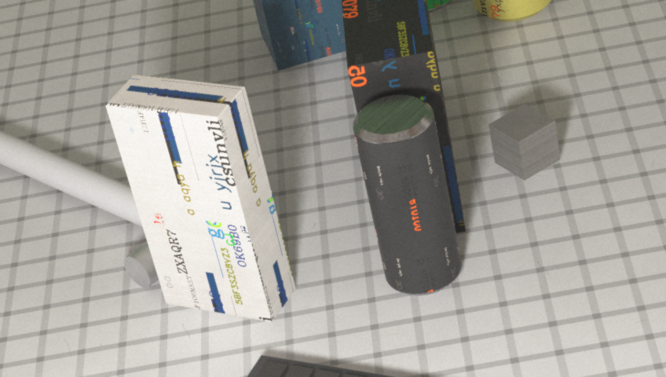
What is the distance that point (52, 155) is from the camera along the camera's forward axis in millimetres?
1454

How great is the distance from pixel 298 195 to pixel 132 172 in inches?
7.18

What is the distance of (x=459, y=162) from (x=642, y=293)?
21.2cm

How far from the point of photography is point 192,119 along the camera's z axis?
1192 millimetres

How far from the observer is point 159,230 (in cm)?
127.2

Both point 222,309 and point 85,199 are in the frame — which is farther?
point 85,199

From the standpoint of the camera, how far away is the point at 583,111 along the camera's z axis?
55.64 inches

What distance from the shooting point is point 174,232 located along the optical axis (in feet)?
4.152

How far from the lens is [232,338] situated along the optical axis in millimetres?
1272

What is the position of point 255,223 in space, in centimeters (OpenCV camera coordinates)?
(-5.1, 2.3, 124.0)

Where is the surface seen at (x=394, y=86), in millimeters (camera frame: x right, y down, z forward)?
(41, -68, 1248)

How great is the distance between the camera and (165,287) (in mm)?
1305

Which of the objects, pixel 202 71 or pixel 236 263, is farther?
pixel 202 71

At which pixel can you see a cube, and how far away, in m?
(525, 141), 1.340 m

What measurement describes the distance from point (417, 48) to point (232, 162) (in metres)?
0.147

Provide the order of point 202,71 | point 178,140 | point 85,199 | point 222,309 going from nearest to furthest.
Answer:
point 178,140 → point 222,309 → point 85,199 → point 202,71

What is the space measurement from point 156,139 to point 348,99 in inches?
11.87

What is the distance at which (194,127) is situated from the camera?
1.195 meters
